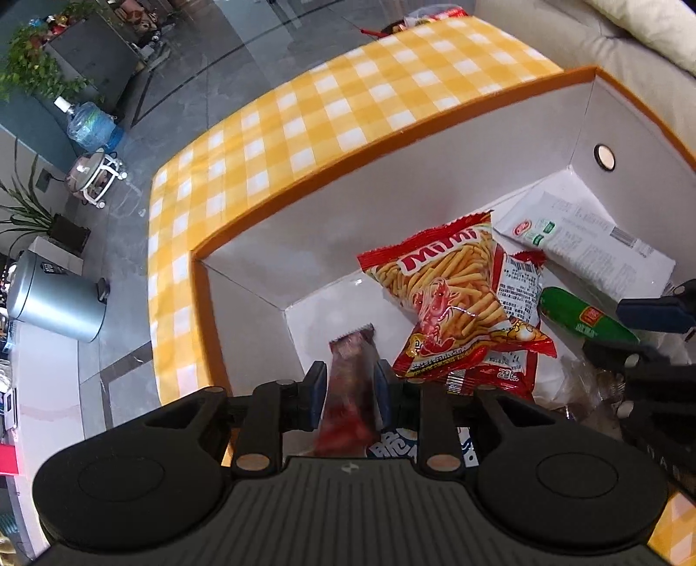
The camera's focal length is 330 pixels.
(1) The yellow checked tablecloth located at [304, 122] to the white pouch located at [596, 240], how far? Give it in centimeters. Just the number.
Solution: 32.5
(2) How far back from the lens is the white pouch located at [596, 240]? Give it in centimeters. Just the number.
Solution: 17.3
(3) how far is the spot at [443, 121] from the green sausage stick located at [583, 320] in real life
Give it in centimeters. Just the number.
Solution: 14.4
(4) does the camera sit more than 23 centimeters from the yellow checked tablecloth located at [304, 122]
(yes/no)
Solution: Yes
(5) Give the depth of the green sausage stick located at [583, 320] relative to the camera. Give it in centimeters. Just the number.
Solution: 16.3
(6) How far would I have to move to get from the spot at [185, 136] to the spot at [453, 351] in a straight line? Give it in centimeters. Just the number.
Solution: 151.2
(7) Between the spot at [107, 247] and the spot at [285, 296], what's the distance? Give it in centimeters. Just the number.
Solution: 135.3
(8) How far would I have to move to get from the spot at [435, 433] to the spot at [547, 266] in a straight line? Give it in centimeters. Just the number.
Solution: 18.9
